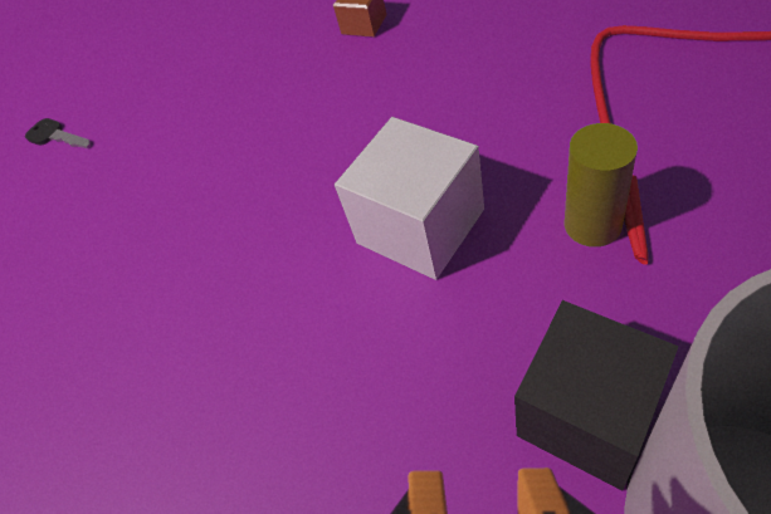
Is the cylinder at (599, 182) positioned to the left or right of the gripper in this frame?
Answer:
Right.
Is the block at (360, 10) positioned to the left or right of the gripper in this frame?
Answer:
Left.
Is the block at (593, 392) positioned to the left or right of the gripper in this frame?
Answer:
Right.
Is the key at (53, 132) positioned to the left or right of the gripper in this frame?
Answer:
Left.
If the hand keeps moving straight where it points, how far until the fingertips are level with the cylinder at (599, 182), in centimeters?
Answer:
14.5 centimeters.
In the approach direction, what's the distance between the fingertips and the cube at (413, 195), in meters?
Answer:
0.156 meters.
